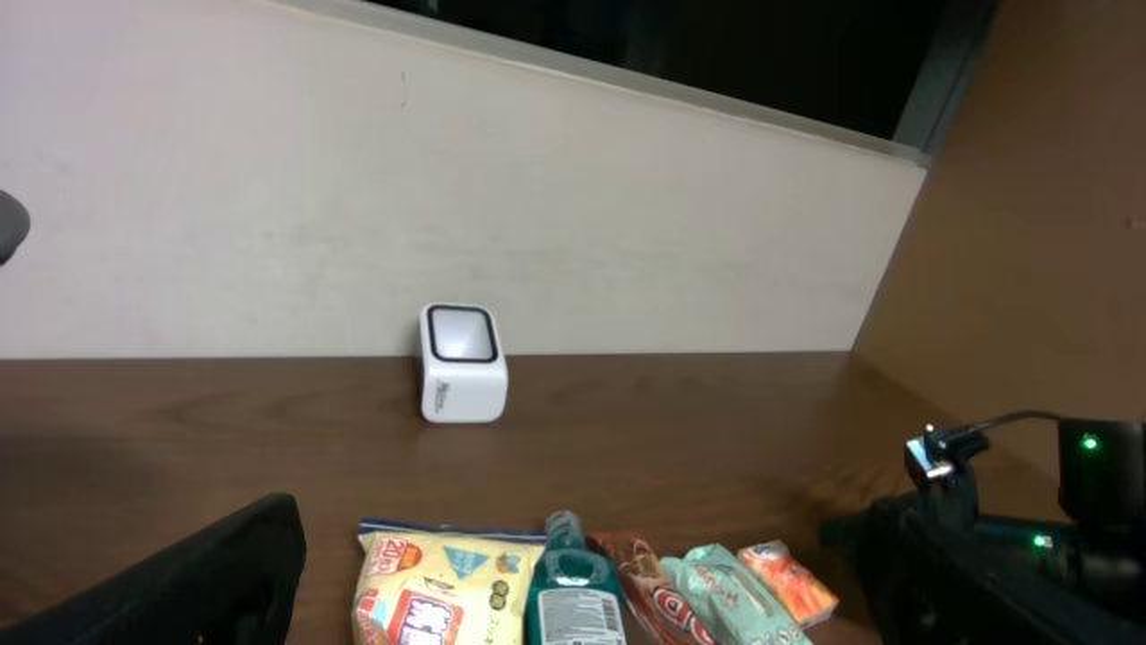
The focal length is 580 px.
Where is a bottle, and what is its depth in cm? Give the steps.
Pixel: (575, 590)
Edges: (534, 577), (618, 577)
Size in the image = 618 - 534 = 84 px
True size ~ 6.5 cm
Depth = focal length * true size / size in the image = 580 * 6.5 / 84 = 44.9 cm
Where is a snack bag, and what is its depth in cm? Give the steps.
Pixel: (443, 579)
Edges: (358, 581), (527, 594)
Size in the image = sqrt((527 - 358)**2 + (594 - 581)**2) = 169 px
True size ~ 11.1 cm
Depth = focal length * true size / size in the image = 580 * 11.1 / 169 = 38.1 cm
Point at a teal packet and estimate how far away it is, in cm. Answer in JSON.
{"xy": [745, 619], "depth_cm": 43.5}
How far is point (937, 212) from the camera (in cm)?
96.1
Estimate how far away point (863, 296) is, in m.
1.05
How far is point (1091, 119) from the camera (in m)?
0.78
